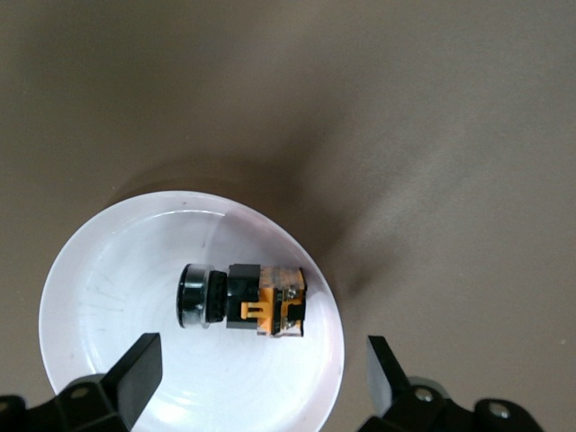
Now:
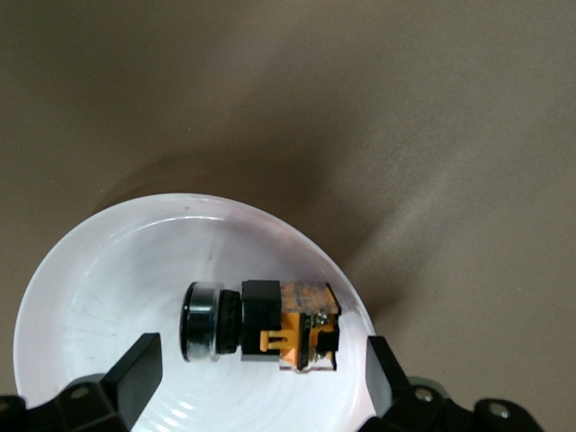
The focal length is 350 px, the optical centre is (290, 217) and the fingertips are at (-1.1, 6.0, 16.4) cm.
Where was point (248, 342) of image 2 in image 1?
[232, 311]
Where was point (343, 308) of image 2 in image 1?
[310, 286]
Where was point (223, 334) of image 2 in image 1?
[212, 305]
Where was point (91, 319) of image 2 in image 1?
[102, 296]
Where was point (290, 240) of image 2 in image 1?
[270, 232]
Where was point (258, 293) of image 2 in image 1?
[242, 274]
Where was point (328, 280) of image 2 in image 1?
[302, 265]
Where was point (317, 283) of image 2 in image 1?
[292, 267]
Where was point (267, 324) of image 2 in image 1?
[247, 297]
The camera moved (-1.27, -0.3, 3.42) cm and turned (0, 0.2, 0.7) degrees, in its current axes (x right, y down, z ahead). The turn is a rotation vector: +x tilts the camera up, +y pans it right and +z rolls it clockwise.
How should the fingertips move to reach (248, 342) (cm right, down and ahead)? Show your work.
Match in image 1: (232, 311)
Lens distortion: small
With the camera's turn undone = (232, 311) rotated by (0, -0.2, -0.7) degrees = (232, 312)
Disparity in y = 312 − 342 = -30 px
Pixels from centre = 312 − 217 = 95 px
Depth = (focal length × move down − pixels from centre × move ahead) / disparity = (350 × (-0.3) − 95 × 3.42) / (-30) = (-105 − 324.9) / (-30) = -429.9 / (-30) = 14.3 cm
Right of the camera = (x − centre x) × depth / focal length = (248 − 290) × 14.3 / 350 = -1.7 cm
Down from the camera = (y − centre y) × depth / focal length = (342 − 217) × 14.3 / 350 = 5.1 cm
From the fingertips = (right, down, depth) − fingertips = (-1.7, 5.1, 14.3) − (-1.1, 6.0, 16.4) = (-0.6, -0.9, -2.1) cm
Between the fingers? maybe
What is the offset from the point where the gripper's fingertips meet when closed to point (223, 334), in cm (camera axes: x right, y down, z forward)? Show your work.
Match in image 1: (212, 305)
Lens distortion: small
With the camera's turn undone = (212, 305) rotated by (0, -0.2, -0.7) degrees = (212, 306)
Disparity in y = 306 − 334 = -28 px
Pixels from centre = 306 − 217 = 89 px
Depth = (focal length × move down − pixels from centre × move ahead) / disparity = (350 × (-0.3) − 89 × 3.42) / (-28) = (-105 − 304.38) / (-28) = -409.38 / (-28) = 14.6 cm
Right of the camera = (x − centre x) × depth / focal length = (223 − 290) × 14.6 / 350 = -2.8 cm
Down from the camera = (y − centre y) × depth / focal length = (334 − 217) × 14.6 / 350 = 4.9 cm
From the fingertips = (right, down, depth) − fingertips = (-2.8, 4.9, 14.6) − (-1.1, 6.0, 16.4) = (-1.7, -1.1, -1.8) cm
Between the fingers? maybe
